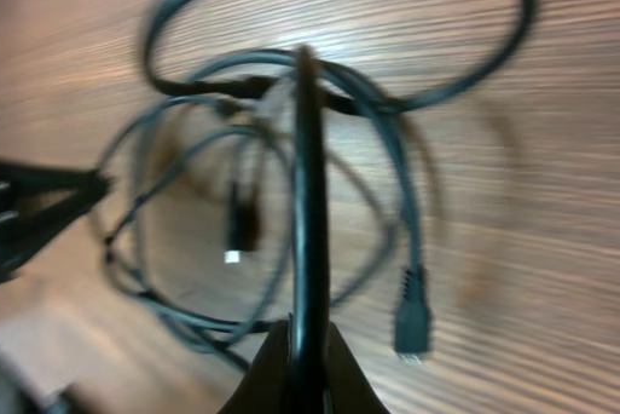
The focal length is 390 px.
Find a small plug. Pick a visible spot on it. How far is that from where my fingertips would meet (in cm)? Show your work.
Where the fingertips would meet: pixel (305, 339), depth ~ 9.5 cm
Small plug: pixel (413, 312), depth ~ 18.1 cm
Ahead = object depth - fingertip depth = 18.1 - 9.5 = 8.6 cm
Right of the fingertips ~ 5.0 cm
Down from the fingertips ~ 2.0 cm
Straight-line distance = sqrt(ahead**2 + right**2 + down**2) = sqrt(8.6**2 + 5.0**2 + 2.0**2) = 10.1 cm
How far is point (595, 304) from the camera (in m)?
0.147
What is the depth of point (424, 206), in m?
0.184
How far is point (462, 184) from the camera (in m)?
0.173
